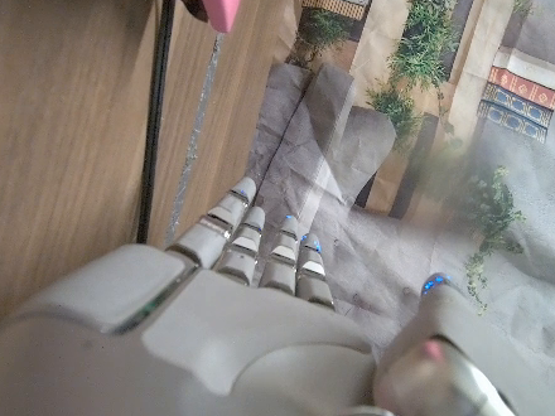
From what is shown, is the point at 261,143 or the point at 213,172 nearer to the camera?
the point at 213,172

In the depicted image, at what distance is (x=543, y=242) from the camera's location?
19.22 inches

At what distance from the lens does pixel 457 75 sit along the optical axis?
527mm

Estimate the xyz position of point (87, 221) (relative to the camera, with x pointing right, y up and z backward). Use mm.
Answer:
(-103, -7, -164)

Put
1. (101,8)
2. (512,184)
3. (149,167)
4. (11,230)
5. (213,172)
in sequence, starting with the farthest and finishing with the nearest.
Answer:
(512,184), (213,172), (149,167), (101,8), (11,230)

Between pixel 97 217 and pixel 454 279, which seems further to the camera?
pixel 454 279

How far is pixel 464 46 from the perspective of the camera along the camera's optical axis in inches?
20.89

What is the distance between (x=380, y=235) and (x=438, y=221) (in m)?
0.117

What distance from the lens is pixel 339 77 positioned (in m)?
0.534

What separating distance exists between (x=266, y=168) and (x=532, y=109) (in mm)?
531

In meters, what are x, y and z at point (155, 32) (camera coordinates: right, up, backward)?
(-0.074, 0.101, -0.186)

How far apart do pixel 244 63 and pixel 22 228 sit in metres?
0.319

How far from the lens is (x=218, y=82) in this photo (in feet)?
1.016

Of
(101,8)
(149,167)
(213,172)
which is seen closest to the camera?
(101,8)

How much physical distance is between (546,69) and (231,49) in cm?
61.0

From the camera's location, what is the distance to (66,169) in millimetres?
143

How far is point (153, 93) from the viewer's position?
195mm

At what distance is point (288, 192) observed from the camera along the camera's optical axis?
548 mm

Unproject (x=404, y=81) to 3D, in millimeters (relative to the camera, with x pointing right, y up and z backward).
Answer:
(244, 224, -525)

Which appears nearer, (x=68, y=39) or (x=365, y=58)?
(x=68, y=39)

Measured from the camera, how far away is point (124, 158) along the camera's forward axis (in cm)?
18.3

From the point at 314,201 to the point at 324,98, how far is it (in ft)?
0.604

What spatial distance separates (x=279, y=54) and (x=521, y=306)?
26.43 inches
